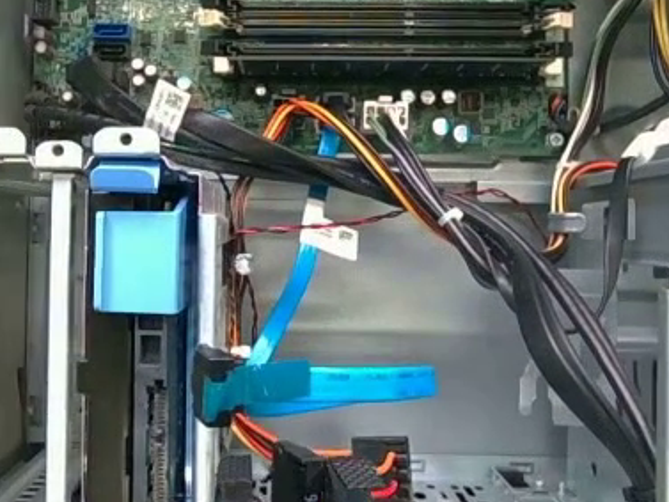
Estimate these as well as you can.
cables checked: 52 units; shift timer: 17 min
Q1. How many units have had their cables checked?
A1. 52 units

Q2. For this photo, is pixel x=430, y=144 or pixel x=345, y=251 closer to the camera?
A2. pixel x=345, y=251

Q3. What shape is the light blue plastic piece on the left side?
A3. It's roughly rectangular, like a box.

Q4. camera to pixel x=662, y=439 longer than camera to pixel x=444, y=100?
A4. No

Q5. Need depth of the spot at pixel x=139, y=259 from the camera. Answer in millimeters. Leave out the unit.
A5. 178

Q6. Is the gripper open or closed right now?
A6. Can't tell from this view

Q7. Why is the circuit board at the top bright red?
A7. The circuit board at the top is actually green, not red.

